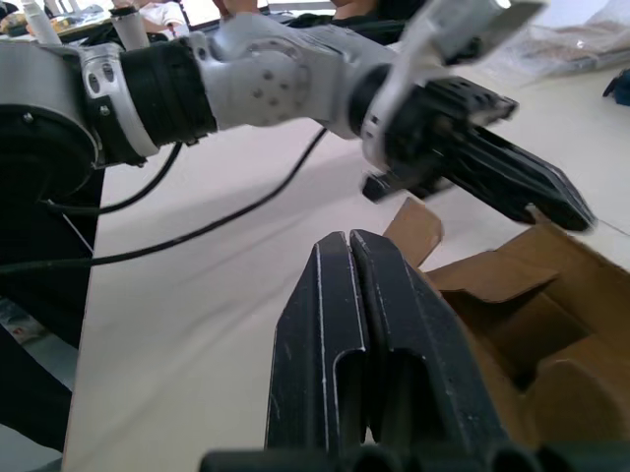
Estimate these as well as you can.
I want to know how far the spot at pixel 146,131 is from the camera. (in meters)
0.222

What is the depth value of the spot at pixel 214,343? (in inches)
10.2

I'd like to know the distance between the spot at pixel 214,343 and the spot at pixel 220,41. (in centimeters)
18.9

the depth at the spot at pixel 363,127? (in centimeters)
21.9

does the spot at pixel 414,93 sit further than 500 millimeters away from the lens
No

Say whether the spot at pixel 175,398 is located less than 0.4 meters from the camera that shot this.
Yes

